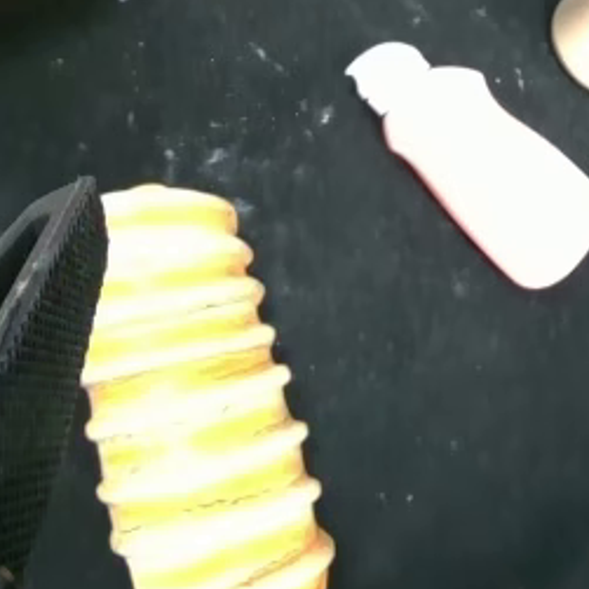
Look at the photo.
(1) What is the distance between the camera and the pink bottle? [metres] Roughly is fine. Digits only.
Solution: 0.29
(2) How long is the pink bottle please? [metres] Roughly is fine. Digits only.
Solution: 0.12
